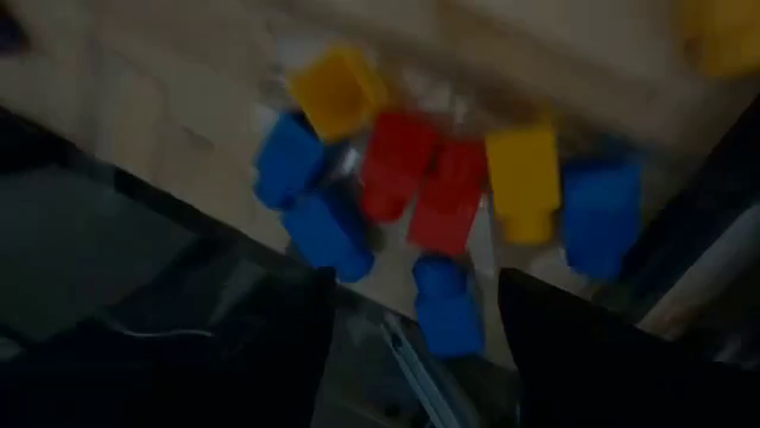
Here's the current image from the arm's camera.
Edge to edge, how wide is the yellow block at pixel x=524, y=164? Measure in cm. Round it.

3 cm

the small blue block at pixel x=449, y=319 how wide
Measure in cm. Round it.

I'd estimate 3 cm.

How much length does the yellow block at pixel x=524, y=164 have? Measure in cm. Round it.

About 6 cm.

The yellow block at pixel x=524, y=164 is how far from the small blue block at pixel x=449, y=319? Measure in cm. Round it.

10 cm or so.

